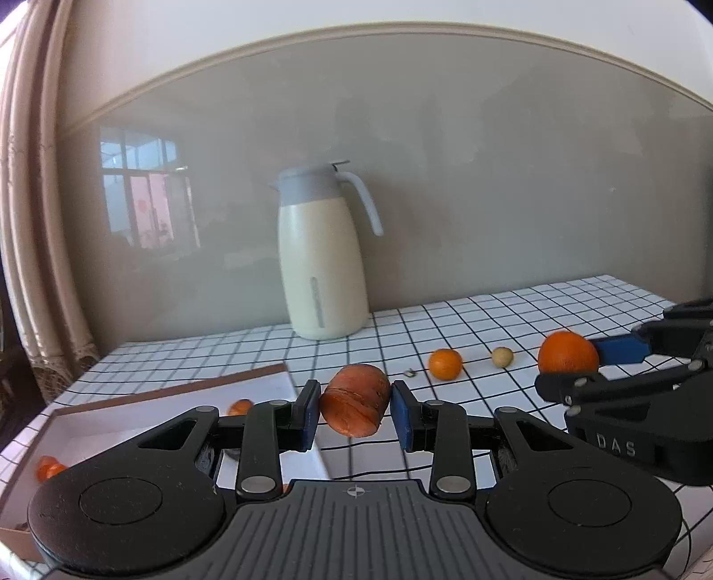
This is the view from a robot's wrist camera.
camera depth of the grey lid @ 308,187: 47.0 centimetres
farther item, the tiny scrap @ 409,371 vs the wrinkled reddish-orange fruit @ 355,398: the tiny scrap
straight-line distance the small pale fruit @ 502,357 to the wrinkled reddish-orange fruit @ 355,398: 29.0 centimetres
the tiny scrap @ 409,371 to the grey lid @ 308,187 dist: 29.9 centimetres
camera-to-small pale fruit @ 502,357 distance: 36.8 centimetres
